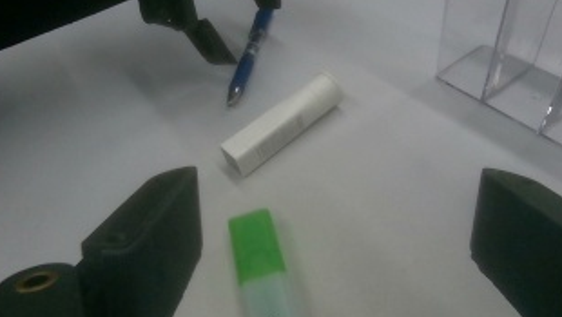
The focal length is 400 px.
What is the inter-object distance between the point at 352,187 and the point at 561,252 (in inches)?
6.53

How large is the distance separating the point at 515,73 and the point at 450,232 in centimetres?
10.4

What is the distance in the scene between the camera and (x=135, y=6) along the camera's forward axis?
1.459 feet

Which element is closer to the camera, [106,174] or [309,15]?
[106,174]

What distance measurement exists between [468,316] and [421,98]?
0.15 meters

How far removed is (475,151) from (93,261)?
0.744 feet

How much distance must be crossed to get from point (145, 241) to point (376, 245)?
157mm

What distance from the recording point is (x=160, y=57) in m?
0.37

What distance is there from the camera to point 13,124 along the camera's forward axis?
1.090ft

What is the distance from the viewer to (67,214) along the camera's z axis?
25.7cm

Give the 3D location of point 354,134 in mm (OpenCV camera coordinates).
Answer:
(49, -16, 262)

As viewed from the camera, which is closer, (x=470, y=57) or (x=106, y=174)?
(x=470, y=57)

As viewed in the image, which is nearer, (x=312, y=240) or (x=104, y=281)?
(x=104, y=281)

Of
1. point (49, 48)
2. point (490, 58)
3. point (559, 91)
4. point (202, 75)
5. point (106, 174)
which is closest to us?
point (559, 91)

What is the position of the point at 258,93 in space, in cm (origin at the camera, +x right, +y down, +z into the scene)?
(-1.7, -5.1, 30.8)

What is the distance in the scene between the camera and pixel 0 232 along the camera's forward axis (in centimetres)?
25.7

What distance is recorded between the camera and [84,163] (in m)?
0.29

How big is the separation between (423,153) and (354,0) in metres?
0.20

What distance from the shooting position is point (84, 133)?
1.016ft

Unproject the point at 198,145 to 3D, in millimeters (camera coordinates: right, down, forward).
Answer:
(-57, -9, 280)

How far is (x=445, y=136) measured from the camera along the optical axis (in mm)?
247

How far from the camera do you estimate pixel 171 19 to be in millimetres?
271

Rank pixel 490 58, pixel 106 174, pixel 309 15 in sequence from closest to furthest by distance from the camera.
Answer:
pixel 490 58
pixel 106 174
pixel 309 15
